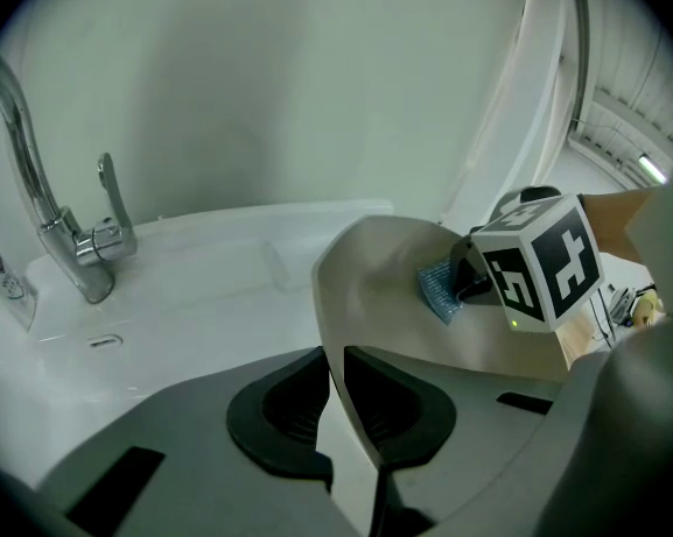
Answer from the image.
Comparing point (346, 106) and the scrubber at (436, 291), the smaller distance from the camera belongs to the scrubber at (436, 291).
Comparing point (214, 317) and point (219, 189), the smaller distance from the camera belongs to point (214, 317).
Comparing point (391, 299) and point (326, 230), the smaller distance from the camera belongs to point (391, 299).
Comparing point (388, 310) and point (270, 238), the smaller distance from the camera belongs to point (388, 310).
